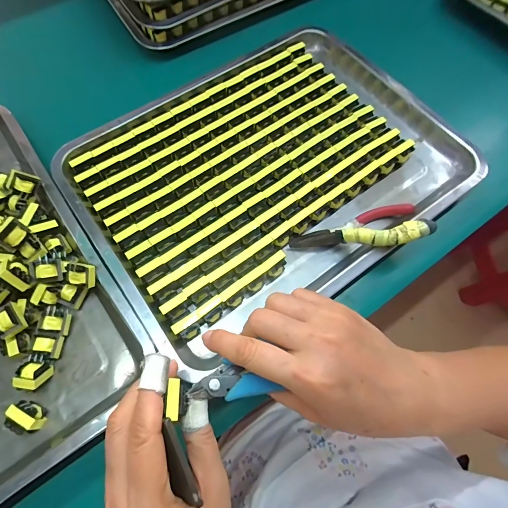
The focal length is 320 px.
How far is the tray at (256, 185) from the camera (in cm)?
34.3
